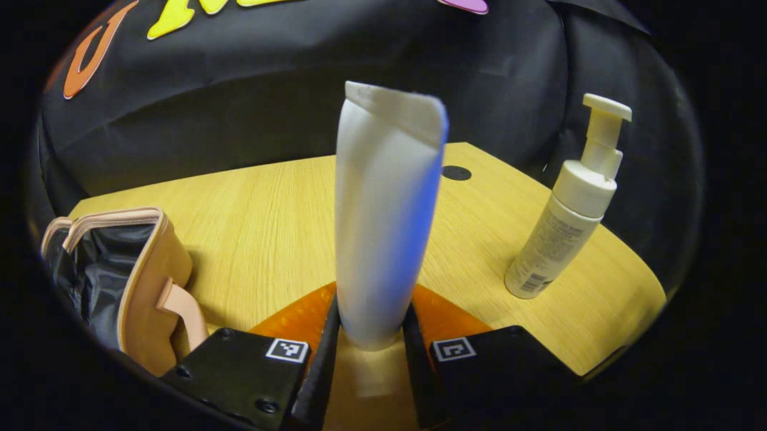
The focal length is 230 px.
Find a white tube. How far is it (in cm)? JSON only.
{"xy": [392, 137], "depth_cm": 5.8}
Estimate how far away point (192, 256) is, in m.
0.17
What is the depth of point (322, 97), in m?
0.34
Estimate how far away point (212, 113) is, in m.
0.29
